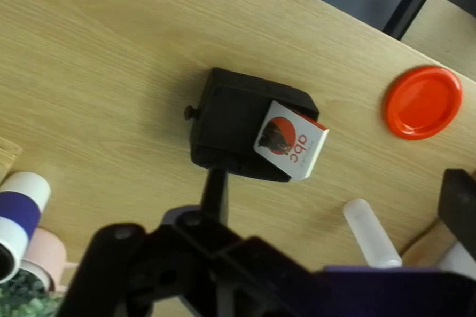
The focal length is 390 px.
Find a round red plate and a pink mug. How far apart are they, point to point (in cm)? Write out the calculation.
Round red plate: pixel (424, 96), depth ≈ 66.9 cm
Pink mug: pixel (44, 261), depth ≈ 65.8 cm
Gap in the image plane ≈ 70.1 cm
Depth gap = 66.9 - 65.8 = 1.1 cm
Distance = sqrt(gap in the image plane^2 + depth gap^2) = sqrt(70.1^2 + 1.1^2) = 70.1 cm
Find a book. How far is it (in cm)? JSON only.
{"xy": [291, 137], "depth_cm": 60.1}
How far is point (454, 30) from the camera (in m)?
0.775
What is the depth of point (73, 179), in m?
0.658
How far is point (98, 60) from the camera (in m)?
0.569
